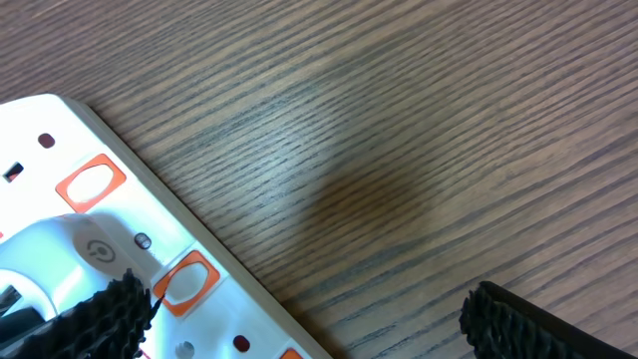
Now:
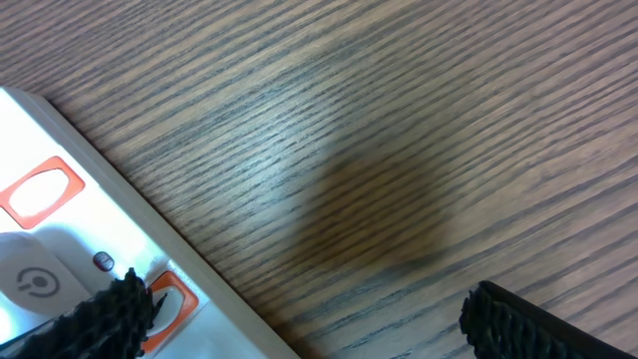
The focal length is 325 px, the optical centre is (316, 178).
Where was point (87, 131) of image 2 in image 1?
[122, 133]
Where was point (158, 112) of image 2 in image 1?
[183, 118]
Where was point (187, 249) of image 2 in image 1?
[208, 235]
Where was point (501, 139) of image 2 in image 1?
[473, 144]
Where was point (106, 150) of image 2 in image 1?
[138, 149]
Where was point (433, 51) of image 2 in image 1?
[416, 70]
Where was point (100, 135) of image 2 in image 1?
[133, 137]
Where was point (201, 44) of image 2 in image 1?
[222, 61]
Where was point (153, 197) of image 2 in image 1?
[178, 191]
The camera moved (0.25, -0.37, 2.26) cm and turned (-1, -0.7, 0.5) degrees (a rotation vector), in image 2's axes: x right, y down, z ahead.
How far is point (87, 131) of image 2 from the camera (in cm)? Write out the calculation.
Match in image 1: (122, 133)
Lens distortion: small
Corrected for the turn = (122, 133) rotated by (1, 0.7, -0.5) degrees = (126, 129)
Shift in x = 126 − 87 = 39 px
Pixels from centre = 126 − 316 = -190 px
Depth = (focal length × move right − pixels from centre × move ahead) ÷ shift = (325 × 0.25 − (-190) × 2.26) ÷ 39 = (81.25 − (-429.4)) ÷ 39 = 510.65 ÷ 39 = 13.1 cm
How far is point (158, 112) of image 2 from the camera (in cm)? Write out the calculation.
Match in image 1: (183, 118)
Lens distortion: small
Corrected for the turn = (183, 118) rotated by (1, 0.7, -0.5) degrees = (187, 114)
Shift in x = 187 − 158 = 29 px
Pixels from centre = 187 − 316 = -129 px
Depth = (focal length × move right − pixels from centre × move ahead) ÷ shift = (325 × 0.25 − (-129) × 2.26) ÷ 29 = (81.25 − (-291.54)) ÷ 29 = 372.79 ÷ 29 = 12.9 cm
